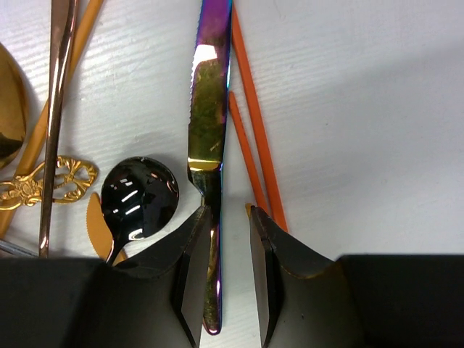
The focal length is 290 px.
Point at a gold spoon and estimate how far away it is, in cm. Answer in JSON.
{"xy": [13, 97], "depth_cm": 13.4}
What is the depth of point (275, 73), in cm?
14.6
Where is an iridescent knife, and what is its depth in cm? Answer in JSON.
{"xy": [212, 58], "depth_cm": 13.7}
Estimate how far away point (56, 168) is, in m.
0.149
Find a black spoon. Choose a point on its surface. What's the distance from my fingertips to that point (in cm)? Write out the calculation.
Where the fingertips would meet: at (229, 212), depth ≈ 14.9 cm
Black spoon: at (141, 188), depth ≈ 14.4 cm
Forward = object depth - fingertip depth = 14.4 - 14.9 = -0.5 cm
Right of the fingertips ≈ -4.5 cm
Down from the fingertips ≈ -1.3 cm
Straight-line distance = √(forward² + right² + down²) = √((-0.5)² + (-4.5)² + (-1.3)²) = 4.7 cm
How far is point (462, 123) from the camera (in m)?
0.161
